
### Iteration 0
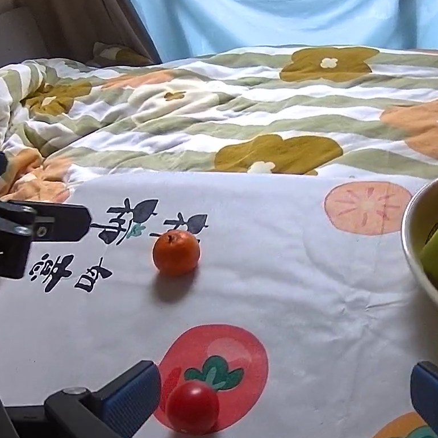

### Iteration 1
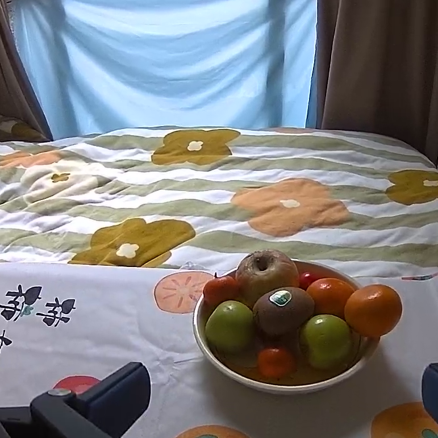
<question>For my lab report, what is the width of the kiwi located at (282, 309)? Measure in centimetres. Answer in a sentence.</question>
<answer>My estimate is 5.9 centimetres.</answer>
